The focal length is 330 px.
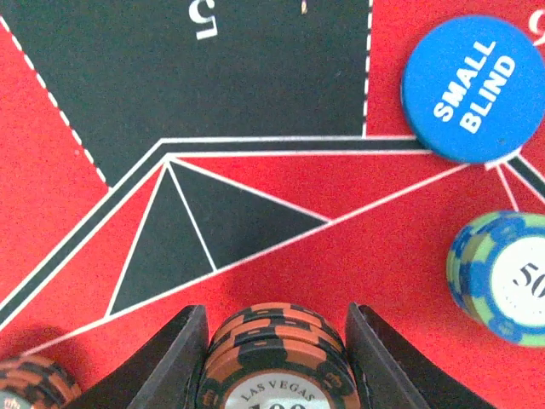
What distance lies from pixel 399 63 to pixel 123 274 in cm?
11.9

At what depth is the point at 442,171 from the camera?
0.11 metres

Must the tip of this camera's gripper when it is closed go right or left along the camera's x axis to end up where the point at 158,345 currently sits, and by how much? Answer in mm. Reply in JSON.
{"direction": "left", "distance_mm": 25}

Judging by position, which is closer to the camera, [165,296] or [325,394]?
[325,394]

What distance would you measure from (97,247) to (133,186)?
0.079ft

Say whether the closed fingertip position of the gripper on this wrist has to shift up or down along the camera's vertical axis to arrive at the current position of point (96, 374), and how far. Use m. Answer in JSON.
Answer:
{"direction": "down", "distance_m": 0.024}

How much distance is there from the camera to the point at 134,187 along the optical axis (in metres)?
0.11

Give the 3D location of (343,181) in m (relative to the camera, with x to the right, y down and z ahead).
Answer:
(0.025, -0.008, 0.113)

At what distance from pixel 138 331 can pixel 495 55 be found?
0.15 metres

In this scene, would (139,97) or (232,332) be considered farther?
(139,97)

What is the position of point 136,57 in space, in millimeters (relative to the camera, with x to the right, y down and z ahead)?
(-46, -50, 112)

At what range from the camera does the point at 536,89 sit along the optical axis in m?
0.11

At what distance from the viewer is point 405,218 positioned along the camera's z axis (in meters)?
0.11

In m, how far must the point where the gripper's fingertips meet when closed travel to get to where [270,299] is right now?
0.02

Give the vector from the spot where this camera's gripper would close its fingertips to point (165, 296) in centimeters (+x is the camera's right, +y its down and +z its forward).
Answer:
(-3.7, -0.3, 1.7)

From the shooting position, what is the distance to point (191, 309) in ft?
0.28

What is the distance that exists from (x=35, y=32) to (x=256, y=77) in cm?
7.7

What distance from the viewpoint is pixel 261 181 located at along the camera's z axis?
113 millimetres

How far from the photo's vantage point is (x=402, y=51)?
11.3 cm

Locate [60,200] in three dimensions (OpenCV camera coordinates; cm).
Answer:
(-7.2, -0.1, 11.2)

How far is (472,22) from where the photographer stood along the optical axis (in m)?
0.11

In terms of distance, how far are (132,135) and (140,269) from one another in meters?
0.05

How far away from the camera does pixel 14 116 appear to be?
11.2 centimetres

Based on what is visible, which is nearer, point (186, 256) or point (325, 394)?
point (325, 394)

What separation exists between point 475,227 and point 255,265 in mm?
73
